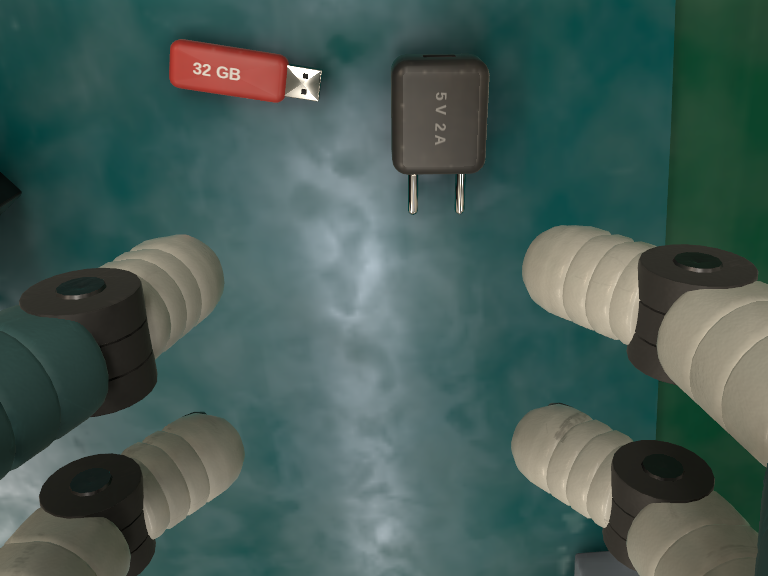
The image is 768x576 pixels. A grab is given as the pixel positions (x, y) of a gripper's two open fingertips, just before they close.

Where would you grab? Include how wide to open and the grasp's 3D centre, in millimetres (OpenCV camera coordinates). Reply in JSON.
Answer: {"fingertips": [[362, 111], [509, 109]], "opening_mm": 58, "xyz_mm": [21, -70, 288]}

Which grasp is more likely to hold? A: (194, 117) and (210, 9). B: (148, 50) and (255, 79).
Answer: A

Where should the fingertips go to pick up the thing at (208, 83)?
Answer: [[244, 124], [251, 17]]

